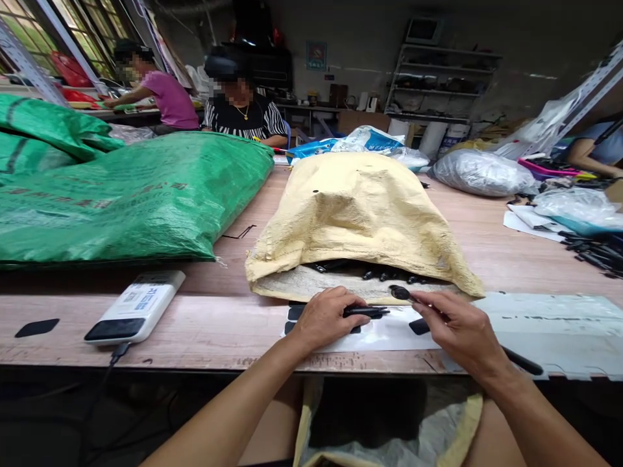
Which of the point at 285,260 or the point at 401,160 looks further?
the point at 401,160

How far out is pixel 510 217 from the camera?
25.81 inches

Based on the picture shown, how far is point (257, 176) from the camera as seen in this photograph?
706 millimetres

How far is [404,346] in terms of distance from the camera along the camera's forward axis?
304 millimetres

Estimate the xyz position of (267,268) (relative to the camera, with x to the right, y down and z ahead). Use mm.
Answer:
(-71, 78, 355)

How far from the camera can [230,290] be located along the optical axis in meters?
0.41

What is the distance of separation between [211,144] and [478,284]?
0.87 metres

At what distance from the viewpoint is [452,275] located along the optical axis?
1.287 ft

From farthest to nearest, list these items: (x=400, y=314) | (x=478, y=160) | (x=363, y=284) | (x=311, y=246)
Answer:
(x=478, y=160)
(x=311, y=246)
(x=363, y=284)
(x=400, y=314)

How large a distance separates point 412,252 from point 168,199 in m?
0.51

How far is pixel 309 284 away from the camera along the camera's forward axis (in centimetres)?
41.0

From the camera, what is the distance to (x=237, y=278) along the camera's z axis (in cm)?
42.6

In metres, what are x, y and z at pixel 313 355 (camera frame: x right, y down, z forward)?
(0.005, 0.236, 0.299)

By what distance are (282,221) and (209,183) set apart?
236 mm

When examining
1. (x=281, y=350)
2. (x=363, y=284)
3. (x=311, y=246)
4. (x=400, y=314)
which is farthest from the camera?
(x=311, y=246)

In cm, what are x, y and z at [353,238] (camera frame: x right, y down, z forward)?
(9.1, 1.4, 42.5)

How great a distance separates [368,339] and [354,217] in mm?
297

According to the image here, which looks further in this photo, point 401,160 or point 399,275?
point 401,160

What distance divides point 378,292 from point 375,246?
120 mm

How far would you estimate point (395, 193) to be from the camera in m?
0.46

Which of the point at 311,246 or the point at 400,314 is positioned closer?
the point at 400,314

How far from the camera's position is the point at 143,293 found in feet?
1.22

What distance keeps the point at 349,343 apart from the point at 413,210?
1.210 feet
